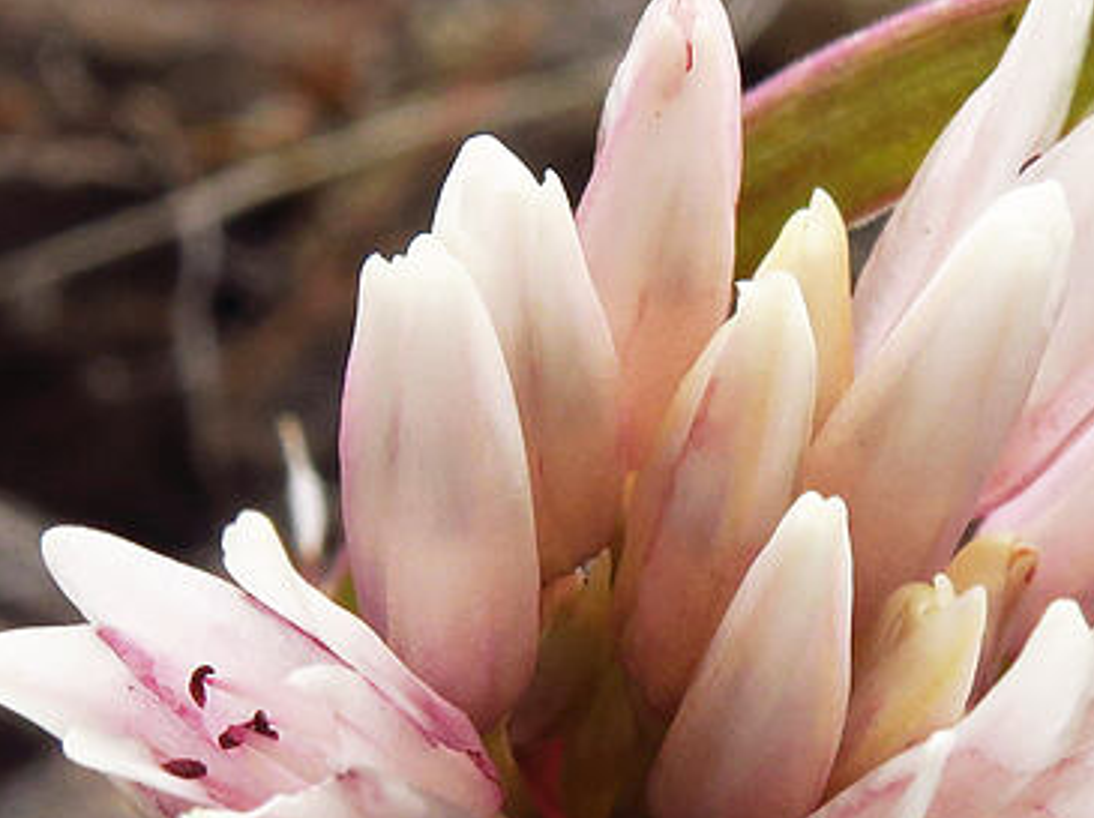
The z-distance from the camera to the white and pink flower seen at x=849, y=561 is 0.071 m.
The depth of the spot at x=627, y=711 is 0.075 m.
The flower petal seen at x=436, y=480 sits 0.071 m from the camera.
From where the picture was taken, the spot at x=421, y=783 is about 0.070 m away.
From the lens, the spot at x=558, y=726 is about 0.075 m away.
